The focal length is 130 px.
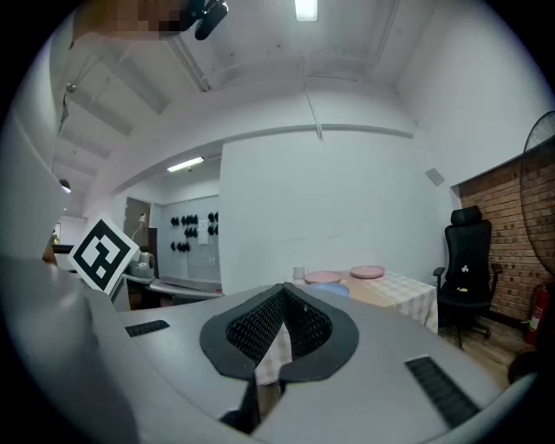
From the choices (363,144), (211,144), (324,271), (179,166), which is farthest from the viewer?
(179,166)

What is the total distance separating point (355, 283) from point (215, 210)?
3.319 metres

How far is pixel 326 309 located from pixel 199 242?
12.420 ft

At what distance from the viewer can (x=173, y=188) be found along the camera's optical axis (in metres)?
3.143

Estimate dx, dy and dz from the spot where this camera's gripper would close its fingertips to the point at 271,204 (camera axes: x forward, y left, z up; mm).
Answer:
(1022, 90, 192)

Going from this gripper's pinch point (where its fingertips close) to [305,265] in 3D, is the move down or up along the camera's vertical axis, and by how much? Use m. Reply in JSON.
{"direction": "down", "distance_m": 0.316}

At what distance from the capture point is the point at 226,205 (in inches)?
46.28

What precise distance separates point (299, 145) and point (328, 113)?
56.0cm

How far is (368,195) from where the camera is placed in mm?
1049

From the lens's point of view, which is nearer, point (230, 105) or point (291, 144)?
point (291, 144)

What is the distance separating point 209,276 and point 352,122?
4.125m

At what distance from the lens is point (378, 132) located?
113.0 centimetres

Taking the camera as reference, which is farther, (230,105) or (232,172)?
(230,105)

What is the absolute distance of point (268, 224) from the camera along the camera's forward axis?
1.106m

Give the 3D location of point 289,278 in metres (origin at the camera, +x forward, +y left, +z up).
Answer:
(0.946, -0.047, -0.445)

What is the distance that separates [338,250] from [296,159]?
89.8 centimetres

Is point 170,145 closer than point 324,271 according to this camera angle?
No

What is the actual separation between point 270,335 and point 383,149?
170.7 centimetres

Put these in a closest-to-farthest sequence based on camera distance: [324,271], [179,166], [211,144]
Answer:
1. [324,271]
2. [211,144]
3. [179,166]

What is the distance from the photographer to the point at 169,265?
124.68 inches

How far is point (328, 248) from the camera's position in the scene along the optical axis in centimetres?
102.3

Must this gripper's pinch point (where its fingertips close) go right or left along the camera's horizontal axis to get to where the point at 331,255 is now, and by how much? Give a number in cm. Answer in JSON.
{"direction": "right", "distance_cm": 40.2}

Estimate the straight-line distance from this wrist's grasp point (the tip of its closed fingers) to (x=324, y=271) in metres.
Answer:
1.021

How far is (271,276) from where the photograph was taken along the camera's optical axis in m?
1.033

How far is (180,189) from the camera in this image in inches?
121.72

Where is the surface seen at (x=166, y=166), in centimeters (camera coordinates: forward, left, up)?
(149.0, 172.6, 80.7)

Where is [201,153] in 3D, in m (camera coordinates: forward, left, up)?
(1.420, 1.045, 0.852)
